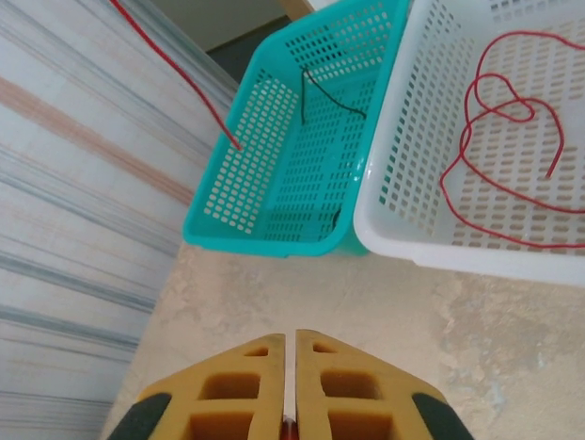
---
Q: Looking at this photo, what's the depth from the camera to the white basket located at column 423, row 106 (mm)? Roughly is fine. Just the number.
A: 369
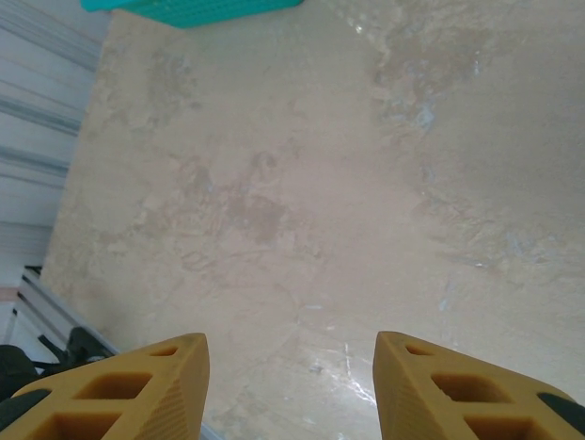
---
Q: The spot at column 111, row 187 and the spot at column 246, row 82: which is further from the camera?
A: spot at column 111, row 187
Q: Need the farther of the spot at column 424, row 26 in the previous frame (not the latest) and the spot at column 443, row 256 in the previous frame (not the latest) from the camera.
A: spot at column 424, row 26 in the previous frame (not the latest)
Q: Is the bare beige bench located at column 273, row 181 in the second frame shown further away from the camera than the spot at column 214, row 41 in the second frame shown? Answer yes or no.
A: No
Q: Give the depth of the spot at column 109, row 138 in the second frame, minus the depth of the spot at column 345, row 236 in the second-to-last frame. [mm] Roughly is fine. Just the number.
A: 204
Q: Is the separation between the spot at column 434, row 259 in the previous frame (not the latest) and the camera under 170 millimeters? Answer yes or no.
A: No
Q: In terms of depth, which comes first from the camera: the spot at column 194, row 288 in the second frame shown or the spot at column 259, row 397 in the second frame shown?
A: spot at column 259, row 397 in the second frame shown
